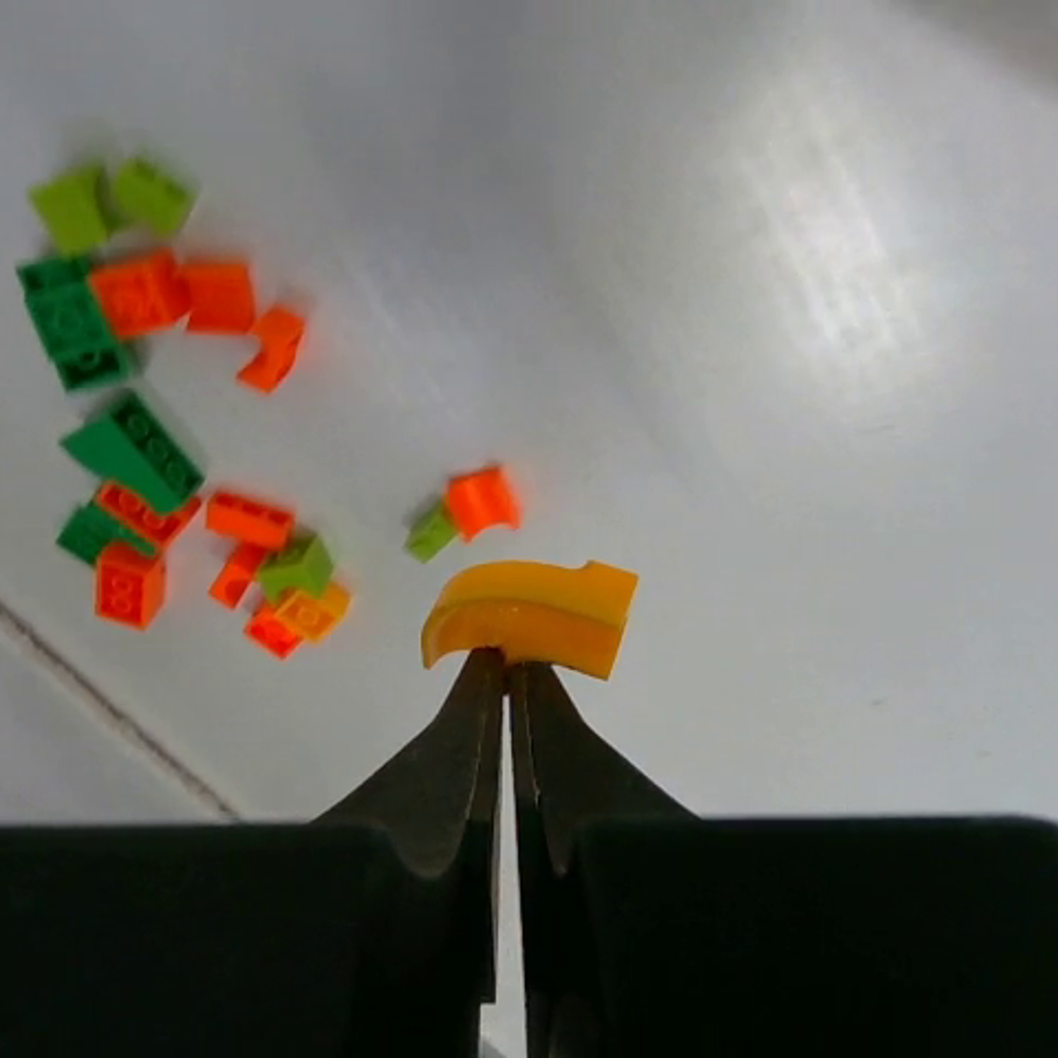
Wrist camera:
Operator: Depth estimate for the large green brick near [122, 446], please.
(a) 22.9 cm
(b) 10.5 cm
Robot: a
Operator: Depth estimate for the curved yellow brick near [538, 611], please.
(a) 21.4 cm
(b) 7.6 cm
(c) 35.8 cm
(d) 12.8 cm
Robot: d
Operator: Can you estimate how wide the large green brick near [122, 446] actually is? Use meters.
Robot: 0.019 m
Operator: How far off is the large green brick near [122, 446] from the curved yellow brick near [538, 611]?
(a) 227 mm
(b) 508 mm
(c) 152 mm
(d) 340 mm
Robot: c
